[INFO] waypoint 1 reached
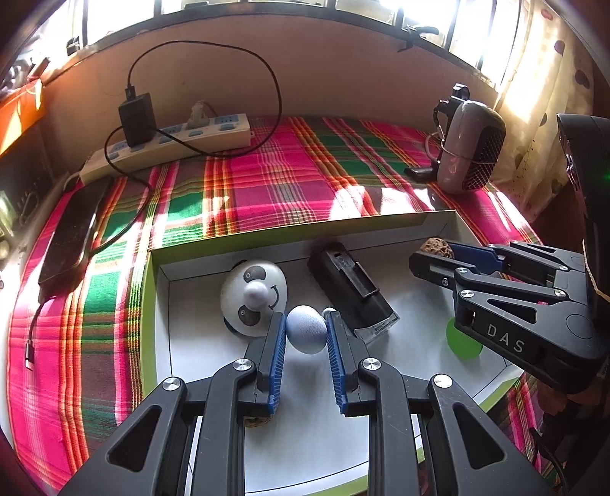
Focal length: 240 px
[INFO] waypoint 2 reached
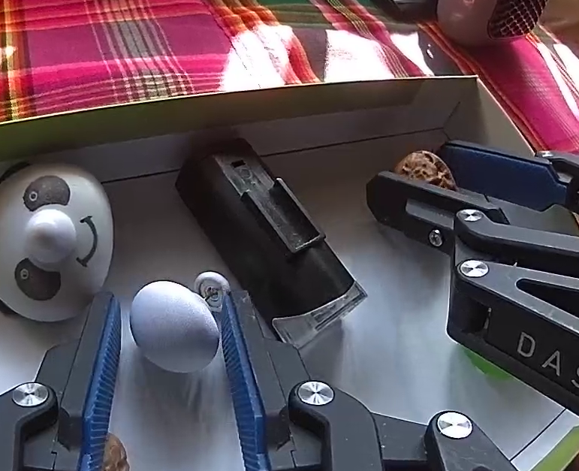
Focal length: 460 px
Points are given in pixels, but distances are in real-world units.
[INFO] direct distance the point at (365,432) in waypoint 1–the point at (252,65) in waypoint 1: 17.7 inches
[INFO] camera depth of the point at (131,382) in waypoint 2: 4.6 inches
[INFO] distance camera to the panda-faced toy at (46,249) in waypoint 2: 4.1 inches
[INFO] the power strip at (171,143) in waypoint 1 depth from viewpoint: 9.0 inches
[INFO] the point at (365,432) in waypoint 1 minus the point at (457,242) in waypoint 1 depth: -1.9 inches
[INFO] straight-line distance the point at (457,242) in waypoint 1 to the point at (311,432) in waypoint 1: 6.4 inches
